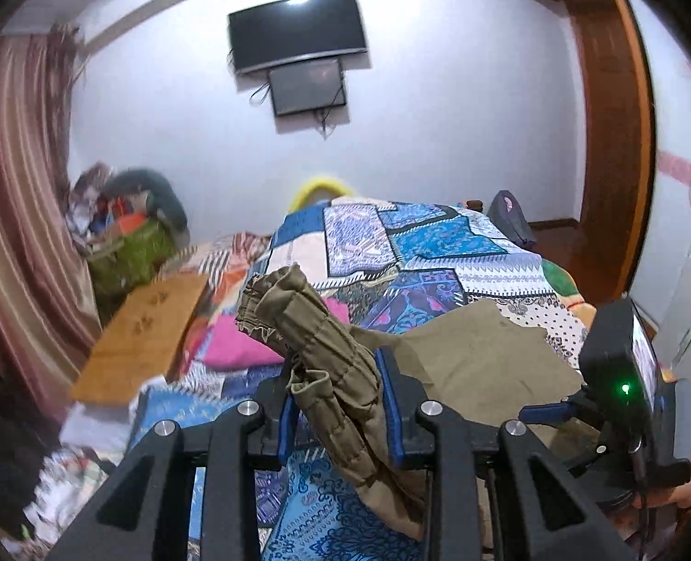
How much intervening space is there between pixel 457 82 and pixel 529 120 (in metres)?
0.627

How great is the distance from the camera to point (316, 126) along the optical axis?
1.415 meters

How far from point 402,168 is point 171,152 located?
1.415m

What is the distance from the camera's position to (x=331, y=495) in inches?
7.91

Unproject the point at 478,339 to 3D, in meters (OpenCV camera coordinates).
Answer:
(0.170, 0.075, 0.327)

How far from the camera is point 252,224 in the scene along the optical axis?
1.655 meters

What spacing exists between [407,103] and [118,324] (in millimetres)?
1727

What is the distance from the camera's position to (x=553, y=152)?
1555 mm

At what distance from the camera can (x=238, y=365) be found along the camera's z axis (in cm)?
42.1

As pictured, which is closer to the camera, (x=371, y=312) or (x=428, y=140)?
(x=371, y=312)

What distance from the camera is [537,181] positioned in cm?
167.2

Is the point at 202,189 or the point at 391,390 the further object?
the point at 202,189

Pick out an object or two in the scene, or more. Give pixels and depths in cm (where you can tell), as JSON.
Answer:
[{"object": "TV", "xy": [297, 28]}, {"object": "pants", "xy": [319, 346], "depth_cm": 9.9}, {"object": "wooden board", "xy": [140, 341], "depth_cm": 57.2}, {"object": "pink garment", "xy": [242, 336]}, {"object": "striped curtain", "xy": [12, 216]}]

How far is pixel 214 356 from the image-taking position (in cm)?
43.9

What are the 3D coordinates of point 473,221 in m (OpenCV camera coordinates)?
(0.348, -0.161, 0.703)

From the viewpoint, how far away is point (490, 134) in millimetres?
1492

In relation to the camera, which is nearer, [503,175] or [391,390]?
[391,390]

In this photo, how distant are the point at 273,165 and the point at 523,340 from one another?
1.544 m
